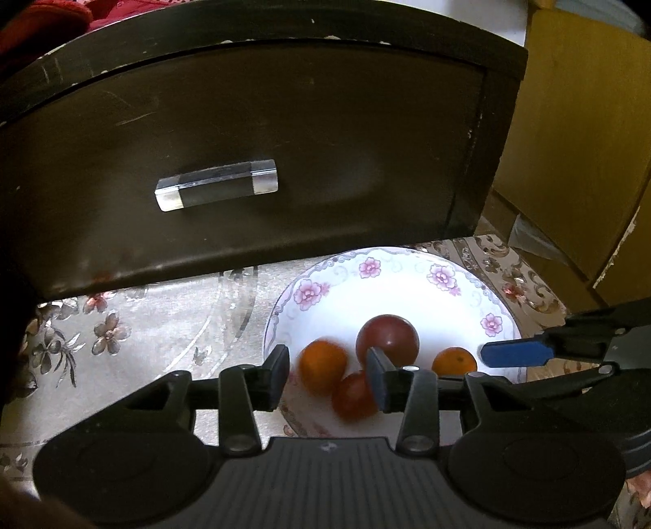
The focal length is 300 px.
**Question:** Say which is more distant from the camera: the larger orange at (x=322, y=367) or the plate at (x=448, y=281).
**Answer:** The plate

**Question:** Would you say pixel (x=457, y=184) sits under 7in away from the camera?
**Answer:** Nope

**Question:** is the small red tomato at (x=353, y=396) further away than 10in from cam
**Answer:** Nope

